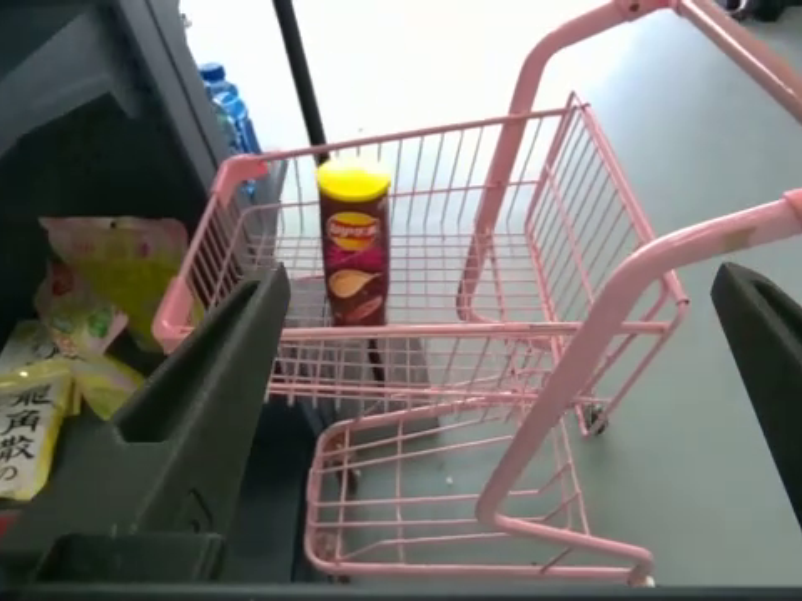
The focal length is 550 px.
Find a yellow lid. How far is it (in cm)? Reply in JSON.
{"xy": [351, 176], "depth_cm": 45.6}
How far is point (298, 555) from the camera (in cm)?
85.6
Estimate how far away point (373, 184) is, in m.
0.453
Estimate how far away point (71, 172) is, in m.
0.560
